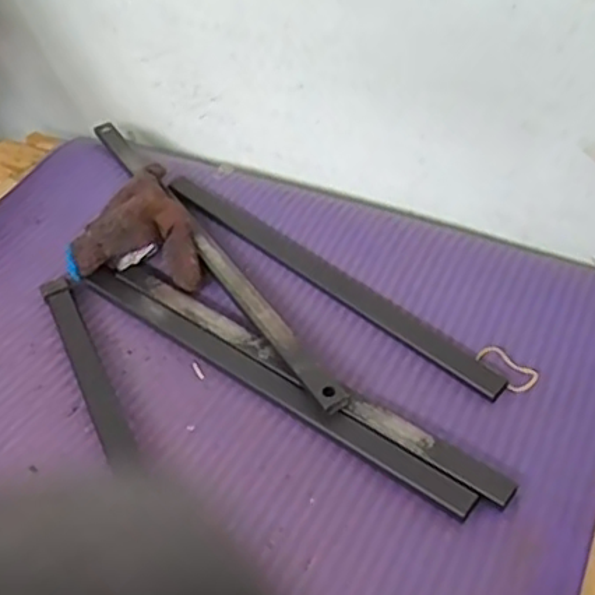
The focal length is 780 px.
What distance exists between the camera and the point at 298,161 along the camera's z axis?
0.852 metres

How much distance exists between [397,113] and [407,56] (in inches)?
2.36

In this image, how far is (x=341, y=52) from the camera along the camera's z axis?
74.2 centimetres

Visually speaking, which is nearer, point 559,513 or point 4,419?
point 559,513

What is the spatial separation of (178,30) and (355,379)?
0.441 meters

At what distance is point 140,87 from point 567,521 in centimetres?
66.3

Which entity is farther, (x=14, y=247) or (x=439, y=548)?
(x=14, y=247)

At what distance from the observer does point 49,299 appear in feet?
2.205

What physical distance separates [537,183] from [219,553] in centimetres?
43.8

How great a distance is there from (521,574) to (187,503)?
8.55 inches

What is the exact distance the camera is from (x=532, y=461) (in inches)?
21.13

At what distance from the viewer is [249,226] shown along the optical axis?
73.4cm

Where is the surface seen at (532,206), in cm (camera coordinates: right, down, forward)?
(22.3, -8.7, 72.2)

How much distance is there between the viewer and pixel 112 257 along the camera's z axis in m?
0.687

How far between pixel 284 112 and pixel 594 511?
0.511 m

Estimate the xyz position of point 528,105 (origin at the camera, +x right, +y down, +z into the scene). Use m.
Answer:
(0.202, -0.168, 0.667)

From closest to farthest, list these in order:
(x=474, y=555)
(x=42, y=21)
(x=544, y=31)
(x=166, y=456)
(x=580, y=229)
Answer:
(x=474, y=555) → (x=166, y=456) → (x=544, y=31) → (x=580, y=229) → (x=42, y=21)

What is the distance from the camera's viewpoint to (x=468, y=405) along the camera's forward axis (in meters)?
0.576

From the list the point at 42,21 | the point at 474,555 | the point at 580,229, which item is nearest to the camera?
the point at 474,555

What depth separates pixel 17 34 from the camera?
0.956 m

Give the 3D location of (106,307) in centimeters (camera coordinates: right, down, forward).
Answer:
(-16.1, 0.9, 66.8)

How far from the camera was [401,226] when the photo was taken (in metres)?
0.717

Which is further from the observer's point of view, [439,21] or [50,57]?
[50,57]
